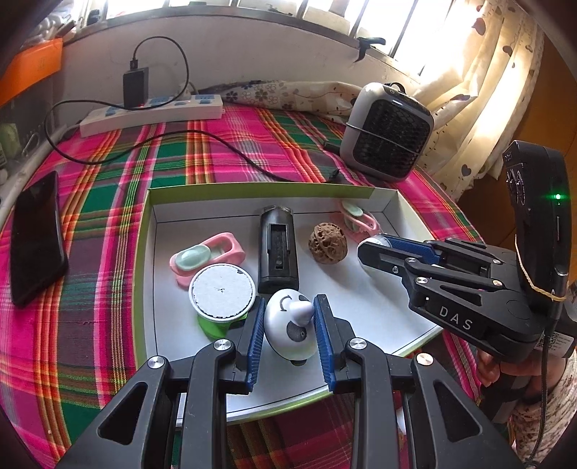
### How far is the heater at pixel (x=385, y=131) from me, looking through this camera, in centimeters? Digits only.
24.3

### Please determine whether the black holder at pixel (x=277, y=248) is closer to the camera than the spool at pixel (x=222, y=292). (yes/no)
No

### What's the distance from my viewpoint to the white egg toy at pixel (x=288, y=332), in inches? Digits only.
4.2

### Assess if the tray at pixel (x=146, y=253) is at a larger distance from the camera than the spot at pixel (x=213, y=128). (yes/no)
No

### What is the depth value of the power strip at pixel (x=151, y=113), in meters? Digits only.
0.249

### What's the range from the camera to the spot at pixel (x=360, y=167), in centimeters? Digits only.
28.6

